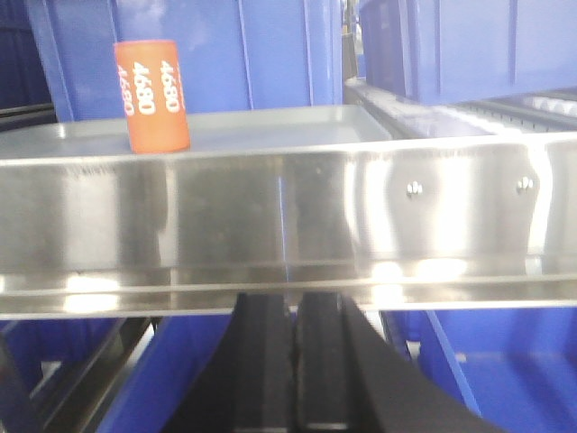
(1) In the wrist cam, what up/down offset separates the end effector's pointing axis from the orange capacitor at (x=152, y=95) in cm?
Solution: Up: 2.5 centimetres
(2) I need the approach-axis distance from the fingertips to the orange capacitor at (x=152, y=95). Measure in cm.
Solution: Around 24.0 centimetres
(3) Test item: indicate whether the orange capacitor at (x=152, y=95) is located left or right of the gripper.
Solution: Left
